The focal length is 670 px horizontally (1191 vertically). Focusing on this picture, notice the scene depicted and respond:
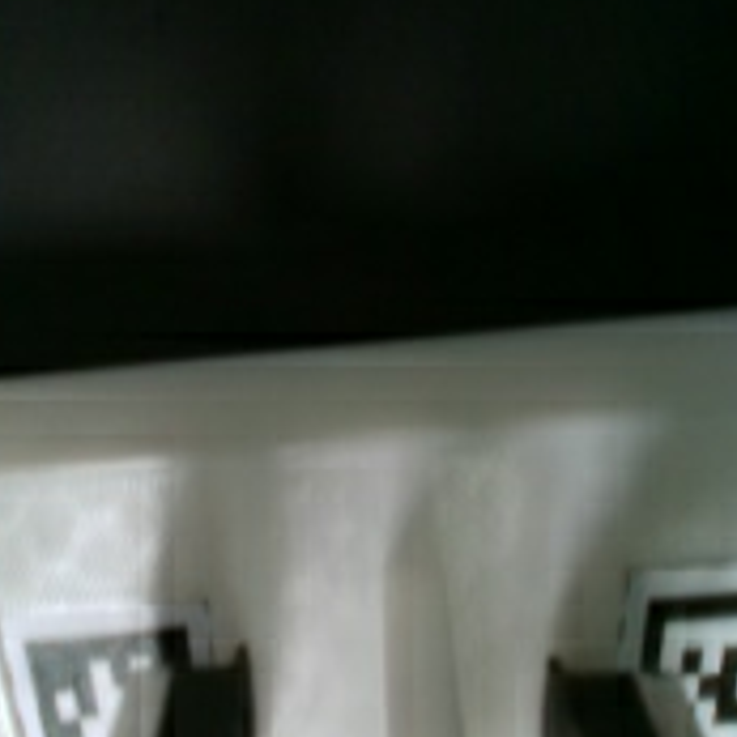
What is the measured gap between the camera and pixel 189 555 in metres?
0.072

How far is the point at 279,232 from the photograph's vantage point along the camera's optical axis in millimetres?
80

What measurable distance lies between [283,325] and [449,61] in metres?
0.027

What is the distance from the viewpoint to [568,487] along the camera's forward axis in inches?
2.80

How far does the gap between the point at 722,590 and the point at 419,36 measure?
0.159 ft

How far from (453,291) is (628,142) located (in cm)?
2.2

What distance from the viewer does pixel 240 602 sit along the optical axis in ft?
0.242

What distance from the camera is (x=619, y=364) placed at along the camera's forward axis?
7.4 centimetres

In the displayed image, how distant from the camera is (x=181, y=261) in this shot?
0.081 meters

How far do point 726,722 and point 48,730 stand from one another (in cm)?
7.9

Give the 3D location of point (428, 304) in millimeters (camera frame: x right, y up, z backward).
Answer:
(7, 4, -83)

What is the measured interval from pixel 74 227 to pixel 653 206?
69 millimetres

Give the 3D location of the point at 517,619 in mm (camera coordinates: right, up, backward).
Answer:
(17, -16, -75)

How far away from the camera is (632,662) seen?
0.254 ft

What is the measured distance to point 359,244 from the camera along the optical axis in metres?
0.081

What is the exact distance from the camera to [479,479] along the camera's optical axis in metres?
0.071

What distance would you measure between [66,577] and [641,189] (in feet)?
0.228

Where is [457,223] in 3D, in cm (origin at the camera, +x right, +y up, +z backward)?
(1.1, 1.0, -8.0)
